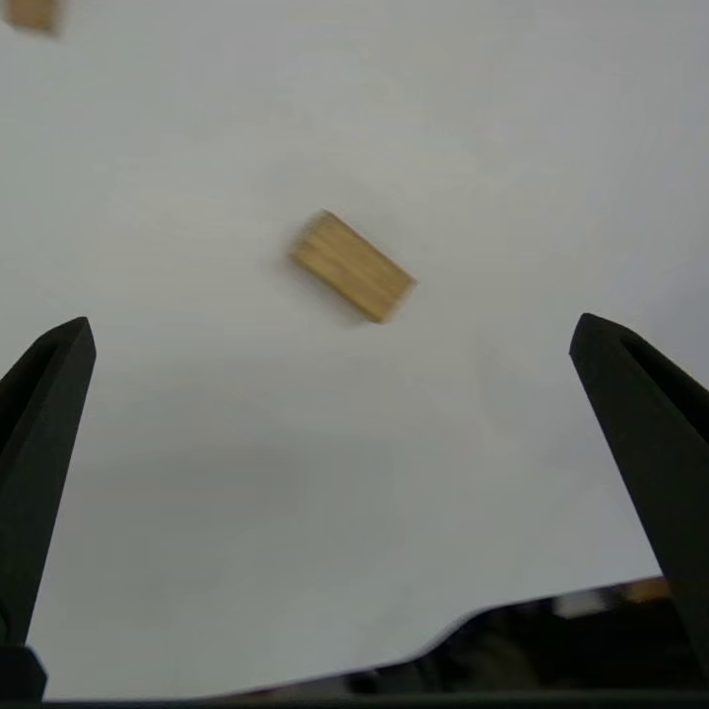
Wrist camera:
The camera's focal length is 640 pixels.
Depth to the arched block, please.
A: 99 cm B: 33 cm C: 57 cm

B

Width across the arched block, please.

3 cm.

how long is the arched block

6 cm.

